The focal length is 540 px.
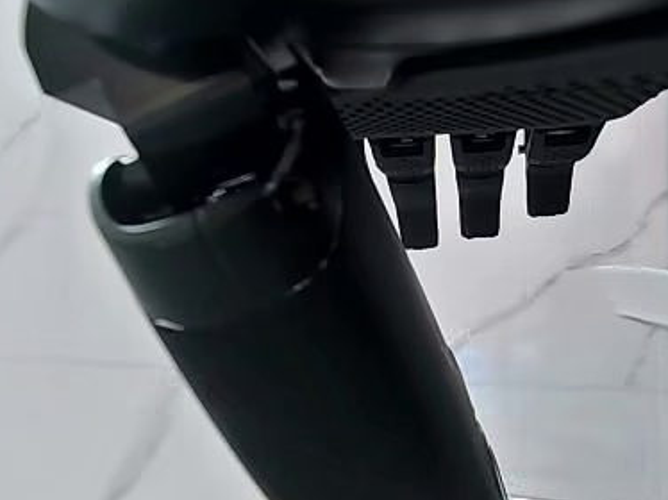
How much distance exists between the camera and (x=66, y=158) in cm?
87.0

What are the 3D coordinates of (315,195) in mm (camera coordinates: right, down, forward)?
(-2, -6, 63)

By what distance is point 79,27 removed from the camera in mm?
57

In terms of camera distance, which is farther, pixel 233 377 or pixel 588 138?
pixel 588 138

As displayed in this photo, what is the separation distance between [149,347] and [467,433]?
2.422ft

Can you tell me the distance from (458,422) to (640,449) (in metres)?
0.611

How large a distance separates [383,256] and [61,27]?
4.2cm

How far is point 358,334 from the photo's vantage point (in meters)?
0.069

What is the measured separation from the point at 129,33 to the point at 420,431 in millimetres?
60

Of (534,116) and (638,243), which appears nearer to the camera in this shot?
(534,116)

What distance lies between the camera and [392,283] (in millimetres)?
71

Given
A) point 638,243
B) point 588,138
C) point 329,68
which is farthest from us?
point 638,243

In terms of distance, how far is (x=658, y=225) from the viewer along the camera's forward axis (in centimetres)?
58.1

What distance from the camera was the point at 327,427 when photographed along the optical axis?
0.073m

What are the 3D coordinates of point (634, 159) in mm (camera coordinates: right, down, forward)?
(356, -108, 602)

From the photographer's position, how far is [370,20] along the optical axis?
0.053 metres

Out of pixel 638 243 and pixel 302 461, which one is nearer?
pixel 302 461

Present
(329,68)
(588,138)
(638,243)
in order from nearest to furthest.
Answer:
1. (329,68)
2. (588,138)
3. (638,243)

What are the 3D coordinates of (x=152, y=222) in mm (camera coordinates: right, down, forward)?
(-20, -3, 64)

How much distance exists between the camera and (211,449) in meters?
0.707

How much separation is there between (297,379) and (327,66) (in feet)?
0.125

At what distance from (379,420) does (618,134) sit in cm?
65.6

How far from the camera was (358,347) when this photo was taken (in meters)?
0.070
